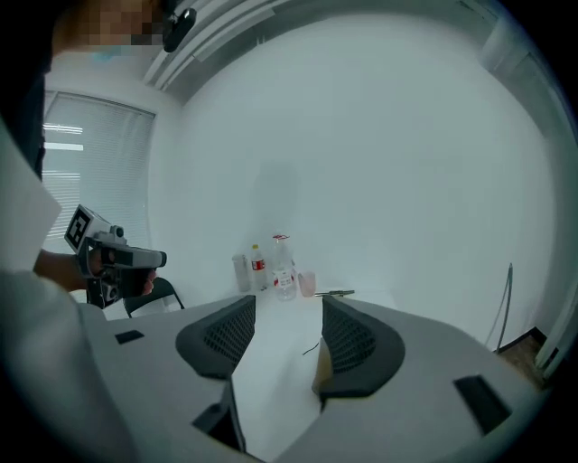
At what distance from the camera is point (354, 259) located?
0.55 metres

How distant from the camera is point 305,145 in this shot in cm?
58.0

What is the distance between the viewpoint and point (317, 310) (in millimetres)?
484

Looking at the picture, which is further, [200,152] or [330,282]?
[200,152]

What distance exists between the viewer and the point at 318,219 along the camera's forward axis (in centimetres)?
60.0

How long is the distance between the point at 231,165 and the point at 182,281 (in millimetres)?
969

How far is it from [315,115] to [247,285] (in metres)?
0.95

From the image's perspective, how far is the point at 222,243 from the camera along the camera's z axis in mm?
782

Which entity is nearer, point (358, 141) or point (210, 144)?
point (358, 141)

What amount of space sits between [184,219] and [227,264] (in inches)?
18.22

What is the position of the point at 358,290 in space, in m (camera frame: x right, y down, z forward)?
(0.318, 0.284, 0.555)

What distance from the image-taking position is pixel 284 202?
2.146 ft

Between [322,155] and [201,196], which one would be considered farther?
[201,196]

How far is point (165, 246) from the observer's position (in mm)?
904

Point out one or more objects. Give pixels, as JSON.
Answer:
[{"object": "case", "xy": [321, 363]}]

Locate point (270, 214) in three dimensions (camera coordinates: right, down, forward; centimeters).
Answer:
(-9.3, -7.1, 68.9)

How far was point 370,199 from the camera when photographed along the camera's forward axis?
0.50 metres

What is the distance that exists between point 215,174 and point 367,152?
2.712ft
